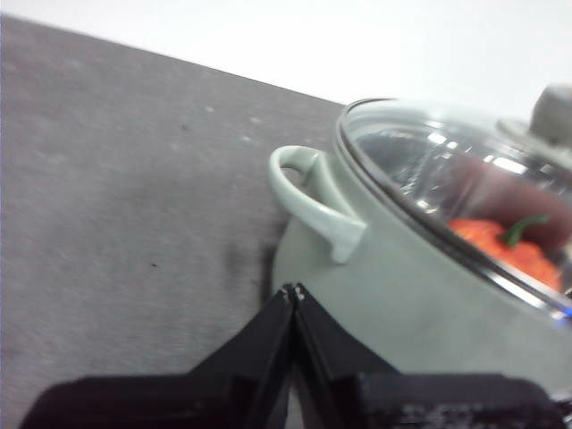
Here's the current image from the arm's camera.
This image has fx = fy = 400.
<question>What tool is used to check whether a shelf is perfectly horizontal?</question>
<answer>a spirit level</answer>
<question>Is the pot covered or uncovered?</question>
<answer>covered</answer>
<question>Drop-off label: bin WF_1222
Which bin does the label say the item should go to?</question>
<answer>WF_1222</answer>
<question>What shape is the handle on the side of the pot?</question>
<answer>a curved loop</answer>
<question>Let me know the depth of the pumpkin at [500, 246]. Use cm.</question>
<answer>29.2</answer>
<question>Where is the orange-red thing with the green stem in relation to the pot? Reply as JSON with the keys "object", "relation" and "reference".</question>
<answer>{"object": "orange-red thing with green stem", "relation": "in", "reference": "pot"}</answer>
